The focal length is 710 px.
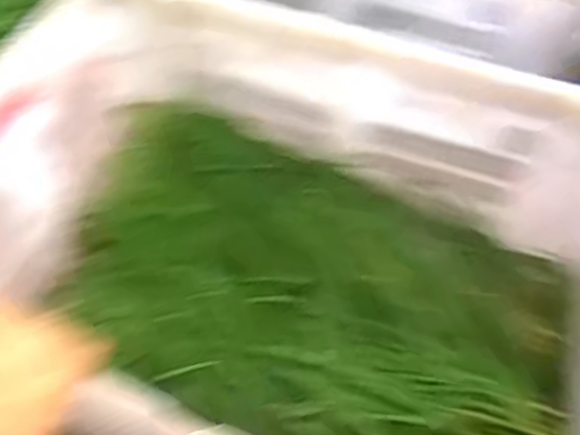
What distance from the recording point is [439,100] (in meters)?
0.796

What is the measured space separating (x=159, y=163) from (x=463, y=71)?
1.198 ft

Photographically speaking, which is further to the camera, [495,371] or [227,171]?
[227,171]

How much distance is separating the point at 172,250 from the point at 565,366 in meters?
0.432

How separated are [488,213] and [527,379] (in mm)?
204

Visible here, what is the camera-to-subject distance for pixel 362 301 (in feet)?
2.576

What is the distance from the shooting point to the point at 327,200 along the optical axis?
857 mm

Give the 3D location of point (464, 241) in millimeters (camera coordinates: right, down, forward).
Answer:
(213, 27, 894)

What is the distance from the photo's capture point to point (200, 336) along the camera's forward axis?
2.451 feet

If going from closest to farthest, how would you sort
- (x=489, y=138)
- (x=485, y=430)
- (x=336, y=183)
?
(x=485, y=430)
(x=489, y=138)
(x=336, y=183)

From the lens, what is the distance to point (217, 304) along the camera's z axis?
75.1 cm

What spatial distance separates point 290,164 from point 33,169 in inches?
12.25

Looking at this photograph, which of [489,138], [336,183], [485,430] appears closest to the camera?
[485,430]

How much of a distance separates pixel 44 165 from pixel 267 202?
273 mm

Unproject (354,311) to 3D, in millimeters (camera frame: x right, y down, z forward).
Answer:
(68, 99, 777)

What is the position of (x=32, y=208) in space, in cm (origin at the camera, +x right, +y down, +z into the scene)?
(-30.2, -1.0, 80.8)

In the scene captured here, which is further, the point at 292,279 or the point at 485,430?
the point at 292,279

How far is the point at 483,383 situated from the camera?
28.50 inches

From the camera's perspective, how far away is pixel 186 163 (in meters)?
0.849

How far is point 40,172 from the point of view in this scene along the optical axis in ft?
2.689

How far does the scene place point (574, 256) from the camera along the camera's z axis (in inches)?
32.35

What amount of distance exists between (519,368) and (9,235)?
1.840 ft

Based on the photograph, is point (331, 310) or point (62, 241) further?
point (62, 241)
